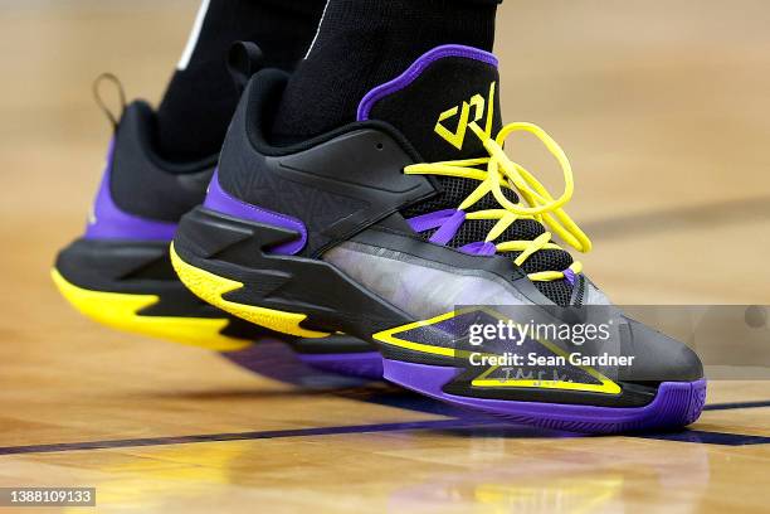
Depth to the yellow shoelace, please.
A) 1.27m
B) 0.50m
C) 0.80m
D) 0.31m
A
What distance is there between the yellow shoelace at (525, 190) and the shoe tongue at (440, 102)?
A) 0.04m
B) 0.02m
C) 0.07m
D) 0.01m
C
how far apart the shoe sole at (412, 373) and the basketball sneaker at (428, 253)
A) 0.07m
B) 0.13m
A
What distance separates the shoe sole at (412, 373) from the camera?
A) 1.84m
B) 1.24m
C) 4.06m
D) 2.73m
B
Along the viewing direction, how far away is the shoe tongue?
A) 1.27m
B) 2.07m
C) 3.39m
A
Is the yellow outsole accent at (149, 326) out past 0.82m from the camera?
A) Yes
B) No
A
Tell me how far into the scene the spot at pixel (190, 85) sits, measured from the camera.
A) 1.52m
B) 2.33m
A
